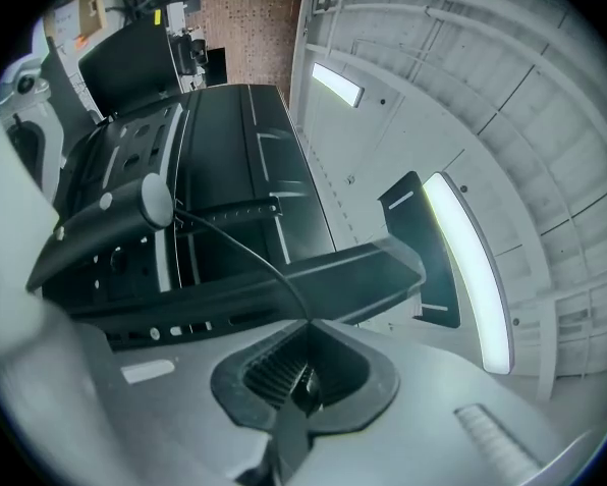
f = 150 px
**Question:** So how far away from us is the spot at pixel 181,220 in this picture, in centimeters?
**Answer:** Its depth is about 18.3 centimeters.

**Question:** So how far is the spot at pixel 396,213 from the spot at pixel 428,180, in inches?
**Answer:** Roughly 28.1 inches in a straight line.

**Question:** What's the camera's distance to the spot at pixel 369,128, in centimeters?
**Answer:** Maybe 140.7 centimeters.

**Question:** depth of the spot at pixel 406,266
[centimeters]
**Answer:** Around 15.3 centimeters.

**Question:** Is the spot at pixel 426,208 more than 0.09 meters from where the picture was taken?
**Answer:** yes

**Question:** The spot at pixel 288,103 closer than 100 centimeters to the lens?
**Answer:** no

